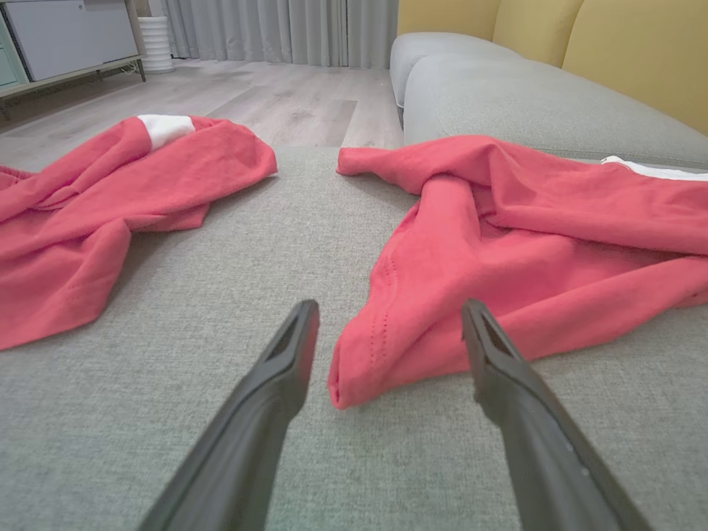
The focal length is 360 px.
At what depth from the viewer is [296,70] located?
3.100 meters

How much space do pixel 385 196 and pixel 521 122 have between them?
0.450 metres

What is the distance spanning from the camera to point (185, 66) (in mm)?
3094

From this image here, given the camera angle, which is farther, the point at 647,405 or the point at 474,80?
the point at 474,80

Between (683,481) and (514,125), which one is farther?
(514,125)

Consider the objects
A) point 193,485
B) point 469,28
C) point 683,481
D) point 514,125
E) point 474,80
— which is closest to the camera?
point 193,485

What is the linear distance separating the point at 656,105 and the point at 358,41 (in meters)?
2.923

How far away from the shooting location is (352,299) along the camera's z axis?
19.2cm

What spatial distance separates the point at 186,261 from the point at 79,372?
79 mm

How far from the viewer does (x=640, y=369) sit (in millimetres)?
151

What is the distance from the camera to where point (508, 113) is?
630 mm

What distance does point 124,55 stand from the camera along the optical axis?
7.671 feet

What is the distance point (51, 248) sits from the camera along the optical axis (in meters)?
0.193

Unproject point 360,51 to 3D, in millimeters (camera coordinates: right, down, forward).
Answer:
(61, -1886, 3257)

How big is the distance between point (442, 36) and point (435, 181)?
219.3cm

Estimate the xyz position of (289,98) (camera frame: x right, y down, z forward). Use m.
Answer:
(-0.382, -1.002, 2.250)

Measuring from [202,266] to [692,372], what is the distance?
0.259 m

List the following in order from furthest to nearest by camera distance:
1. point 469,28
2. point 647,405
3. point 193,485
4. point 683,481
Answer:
point 469,28 → point 647,405 → point 683,481 → point 193,485

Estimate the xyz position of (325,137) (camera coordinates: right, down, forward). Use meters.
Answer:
(-0.121, -0.561, 1.631)

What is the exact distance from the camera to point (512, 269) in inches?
6.49

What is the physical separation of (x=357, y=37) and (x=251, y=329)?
11.903 ft

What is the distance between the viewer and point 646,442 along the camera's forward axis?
0.419 feet

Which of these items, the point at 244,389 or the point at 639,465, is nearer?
the point at 244,389
